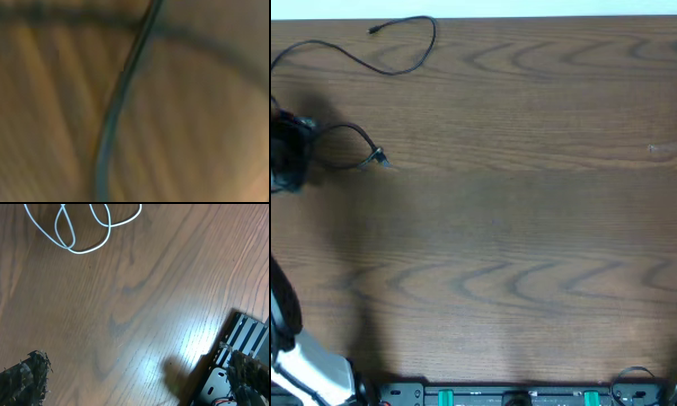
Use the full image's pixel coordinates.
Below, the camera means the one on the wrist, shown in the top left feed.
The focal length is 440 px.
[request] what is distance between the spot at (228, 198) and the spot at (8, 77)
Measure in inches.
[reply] 4.4 in
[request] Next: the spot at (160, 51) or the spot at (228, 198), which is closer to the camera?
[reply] The spot at (160, 51)
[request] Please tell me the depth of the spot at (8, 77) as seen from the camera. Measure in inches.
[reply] 5.6 in
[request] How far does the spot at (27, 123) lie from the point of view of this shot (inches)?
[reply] 5.9 in
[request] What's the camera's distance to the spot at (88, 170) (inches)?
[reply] 6.5 in
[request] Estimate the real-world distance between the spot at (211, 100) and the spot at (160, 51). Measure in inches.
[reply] 1.3 in
